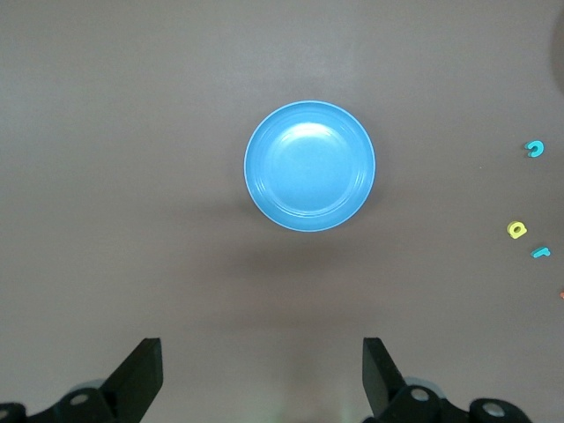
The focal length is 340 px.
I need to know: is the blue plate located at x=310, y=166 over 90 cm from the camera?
no

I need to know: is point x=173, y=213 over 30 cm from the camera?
yes

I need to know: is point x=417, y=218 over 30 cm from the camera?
yes

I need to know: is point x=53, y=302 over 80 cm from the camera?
no

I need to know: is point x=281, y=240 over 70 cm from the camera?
no

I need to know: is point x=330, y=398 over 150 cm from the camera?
no

